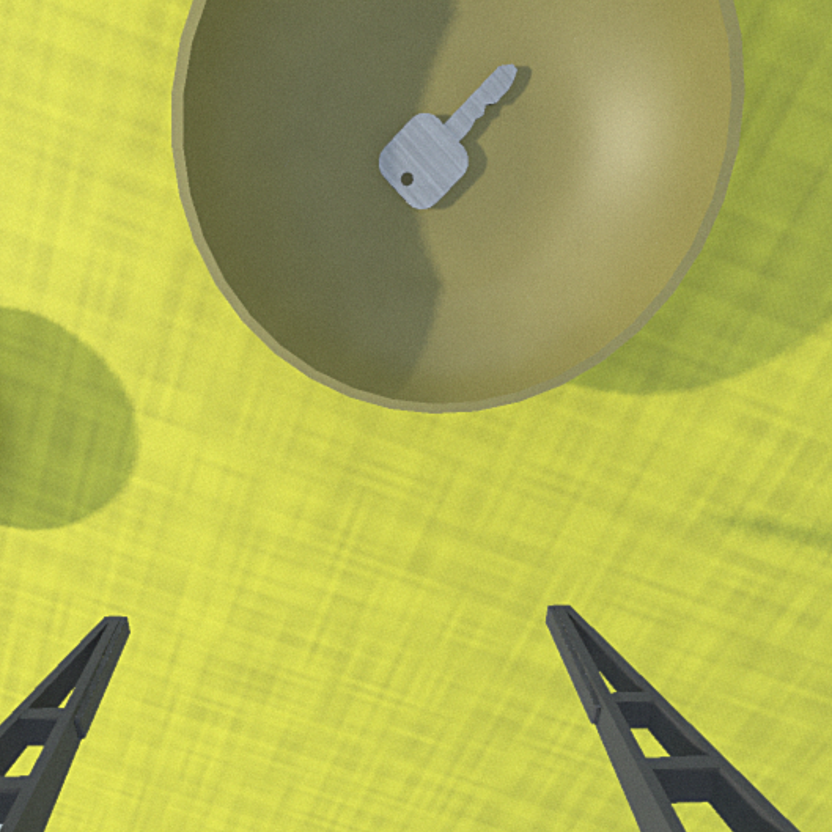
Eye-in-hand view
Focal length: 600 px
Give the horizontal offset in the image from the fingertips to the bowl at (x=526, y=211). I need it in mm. right 60
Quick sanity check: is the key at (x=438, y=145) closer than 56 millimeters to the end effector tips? No
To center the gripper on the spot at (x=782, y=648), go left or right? right
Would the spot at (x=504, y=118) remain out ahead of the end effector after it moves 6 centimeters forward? Yes
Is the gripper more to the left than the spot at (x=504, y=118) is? Yes
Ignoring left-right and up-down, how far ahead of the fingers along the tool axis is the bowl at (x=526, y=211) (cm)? 8.9
